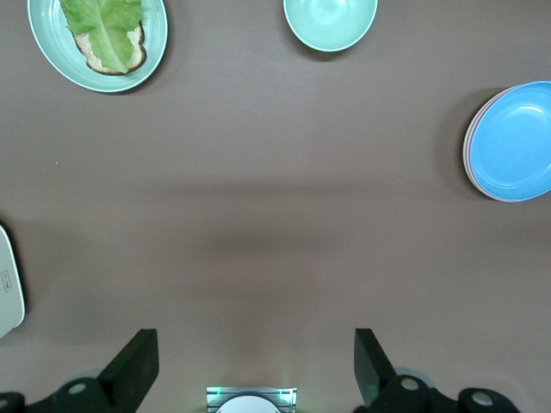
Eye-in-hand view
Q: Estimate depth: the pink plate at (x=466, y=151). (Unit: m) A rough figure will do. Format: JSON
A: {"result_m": 0.56}
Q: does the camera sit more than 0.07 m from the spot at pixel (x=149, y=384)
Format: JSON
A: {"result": true}
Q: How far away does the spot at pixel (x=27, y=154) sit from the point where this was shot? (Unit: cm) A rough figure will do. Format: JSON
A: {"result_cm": 56}
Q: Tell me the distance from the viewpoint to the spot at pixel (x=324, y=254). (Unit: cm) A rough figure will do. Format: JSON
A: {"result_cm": 63}
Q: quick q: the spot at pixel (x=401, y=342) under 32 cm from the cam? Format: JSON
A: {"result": false}
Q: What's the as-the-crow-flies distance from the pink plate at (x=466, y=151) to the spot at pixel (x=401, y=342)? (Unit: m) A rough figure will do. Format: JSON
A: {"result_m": 0.40}
